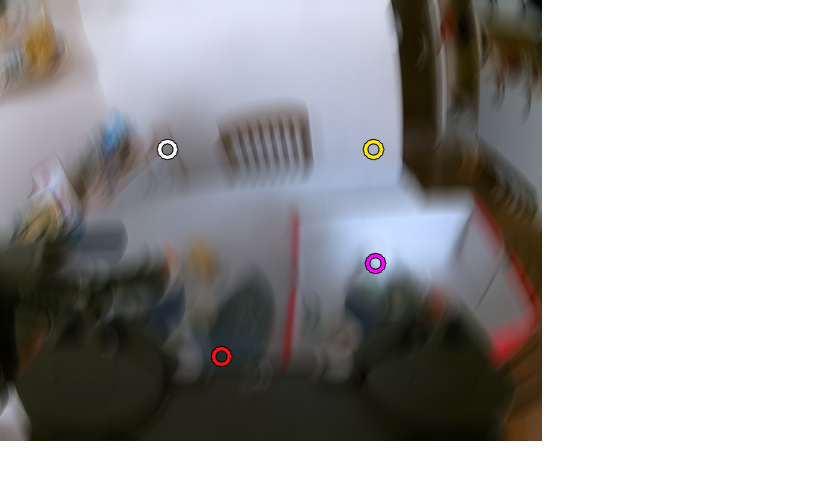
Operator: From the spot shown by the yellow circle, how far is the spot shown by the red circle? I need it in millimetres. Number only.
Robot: 1311
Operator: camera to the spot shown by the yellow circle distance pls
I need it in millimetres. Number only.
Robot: 1297
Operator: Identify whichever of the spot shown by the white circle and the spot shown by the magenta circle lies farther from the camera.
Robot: spot shown by the white circle
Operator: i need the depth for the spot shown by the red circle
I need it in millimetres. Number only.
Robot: 311
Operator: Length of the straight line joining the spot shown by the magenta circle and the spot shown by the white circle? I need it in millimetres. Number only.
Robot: 1315
